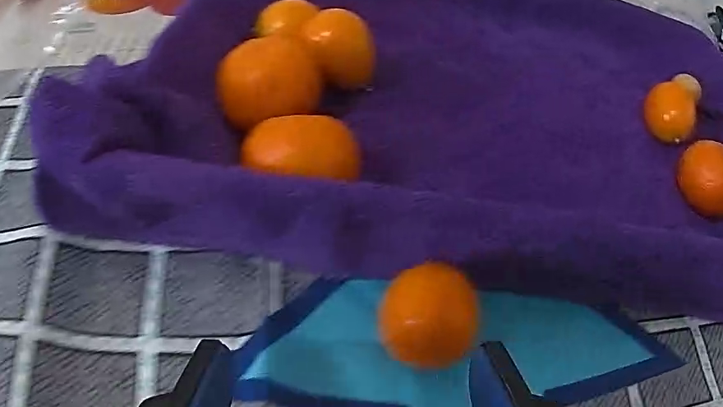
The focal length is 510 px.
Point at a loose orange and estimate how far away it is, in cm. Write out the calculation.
Pixel: (428, 315)
Edge pixels: (428, 263), (428, 368)
Span in pixels = 368 - 263 = 105 px
Actual span ~ 3.2 cm
Depth = focal length * actual span / span in pixels = 510 * 3.2 / 105 = 15.5 cm
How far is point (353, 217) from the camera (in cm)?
15.3
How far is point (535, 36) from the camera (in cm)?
28.9
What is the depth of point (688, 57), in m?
0.28
